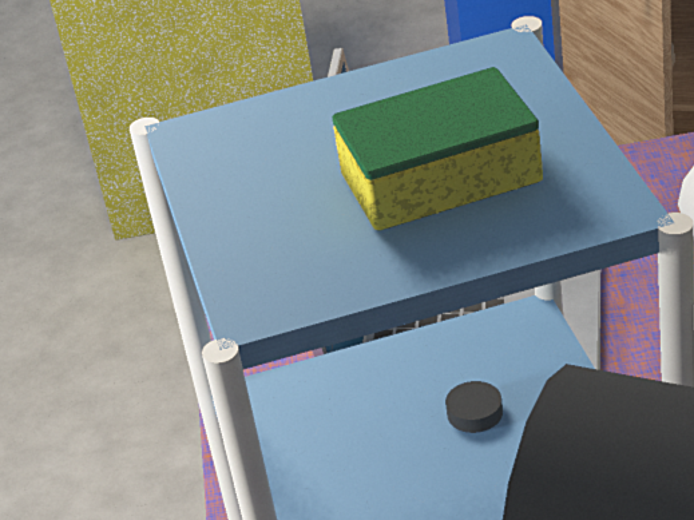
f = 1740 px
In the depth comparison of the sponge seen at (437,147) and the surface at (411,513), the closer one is the sponge seen at (437,147).
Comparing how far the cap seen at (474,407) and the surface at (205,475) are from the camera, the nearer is the cap seen at (474,407).
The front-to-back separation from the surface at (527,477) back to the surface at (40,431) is 212 cm.
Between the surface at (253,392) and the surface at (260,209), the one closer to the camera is the surface at (260,209).
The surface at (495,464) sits 108 cm from the camera.
